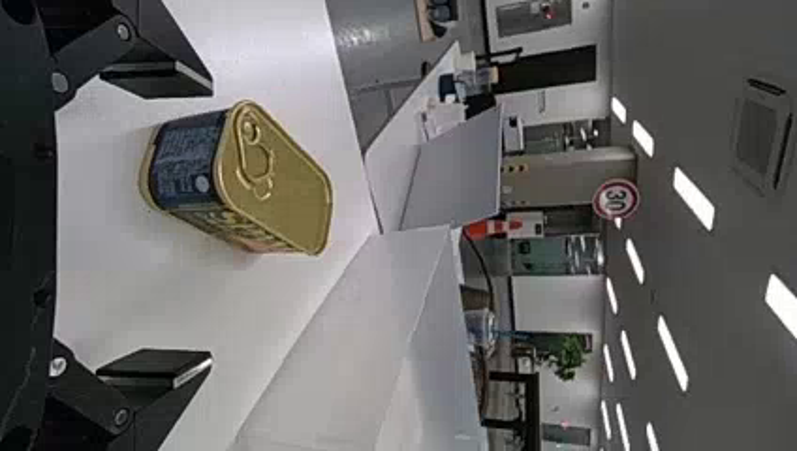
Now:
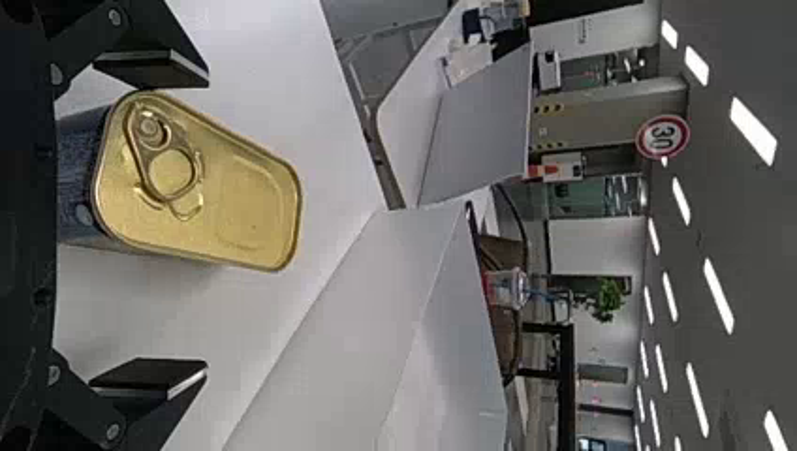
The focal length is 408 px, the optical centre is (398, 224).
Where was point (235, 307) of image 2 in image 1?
[265, 293]
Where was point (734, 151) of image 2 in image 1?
[678, 216]
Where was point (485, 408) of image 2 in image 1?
[461, 431]
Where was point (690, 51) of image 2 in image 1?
[637, 125]
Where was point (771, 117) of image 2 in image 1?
[709, 186]
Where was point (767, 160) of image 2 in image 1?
[707, 225]
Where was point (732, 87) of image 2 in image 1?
[675, 157]
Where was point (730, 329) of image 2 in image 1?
[684, 387]
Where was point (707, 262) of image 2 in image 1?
[661, 319]
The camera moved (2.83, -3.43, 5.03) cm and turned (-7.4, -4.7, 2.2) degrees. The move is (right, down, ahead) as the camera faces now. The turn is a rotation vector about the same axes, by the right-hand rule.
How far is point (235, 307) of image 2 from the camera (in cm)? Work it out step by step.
In image 1: (265, 293)
Lens distortion: small
With the camera's turn undone = (265, 293) rotated by (7.4, 4.7, -2.2) degrees = (304, 243)
Disparity in x = 304 − 235 = 69 px
Pixels from centre = 304 − 398 = -94 px
Depth = (focal length × move right − pixels from centre × move ahead) / disparity = (408 × 2.83 − (-94) × 5.03) / 69 = (1154.64 − (-472.82)) / 69 = 1627.46 / 69 = 23.6 cm
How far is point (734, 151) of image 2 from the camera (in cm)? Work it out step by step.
In image 1: (678, 216)
Lens distortion: small
With the camera's turn undone = (678, 216) rotated by (7.4, 4.7, -2.2) degrees = (733, 148)
Disparity in y = 148 − 151 = -3 px, too small to triangulate
Depth ≈ 472.0 cm
